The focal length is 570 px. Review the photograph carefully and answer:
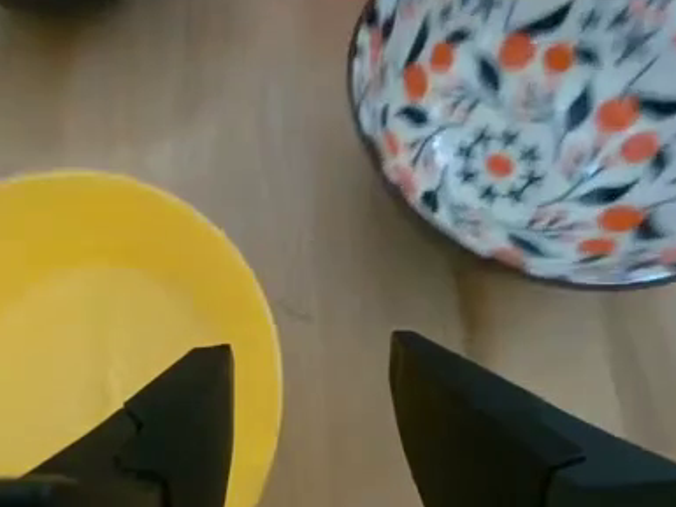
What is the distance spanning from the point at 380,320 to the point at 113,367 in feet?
0.295

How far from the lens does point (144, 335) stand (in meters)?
0.183

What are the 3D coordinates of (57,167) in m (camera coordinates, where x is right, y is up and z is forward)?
(-0.105, 0.032, 0.199)

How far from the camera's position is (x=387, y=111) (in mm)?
193

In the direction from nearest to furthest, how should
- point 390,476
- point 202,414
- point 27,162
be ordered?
1. point 202,414
2. point 390,476
3. point 27,162

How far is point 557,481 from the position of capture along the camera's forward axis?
0.198 feet

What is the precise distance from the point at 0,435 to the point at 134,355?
0.048 meters

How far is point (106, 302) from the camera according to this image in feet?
0.604

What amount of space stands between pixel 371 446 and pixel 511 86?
0.137 m

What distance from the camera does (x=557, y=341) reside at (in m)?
0.201

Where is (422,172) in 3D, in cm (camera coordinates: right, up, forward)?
(2.8, 2.8, 20.2)

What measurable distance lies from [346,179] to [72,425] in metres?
0.126

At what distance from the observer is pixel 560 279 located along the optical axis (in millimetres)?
146

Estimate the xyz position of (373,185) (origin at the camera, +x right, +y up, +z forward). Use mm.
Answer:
(12, 25, 213)

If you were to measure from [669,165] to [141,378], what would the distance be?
18.0cm

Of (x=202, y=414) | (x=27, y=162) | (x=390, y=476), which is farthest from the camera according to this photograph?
(x=27, y=162)

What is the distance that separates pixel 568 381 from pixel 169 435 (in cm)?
16.2

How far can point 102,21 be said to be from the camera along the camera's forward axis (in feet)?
0.737

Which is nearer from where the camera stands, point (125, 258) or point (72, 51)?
point (125, 258)

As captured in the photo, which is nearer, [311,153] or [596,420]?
[596,420]

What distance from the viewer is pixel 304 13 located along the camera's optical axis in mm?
237

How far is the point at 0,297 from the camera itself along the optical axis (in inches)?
6.72

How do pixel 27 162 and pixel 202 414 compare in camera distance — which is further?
pixel 27 162
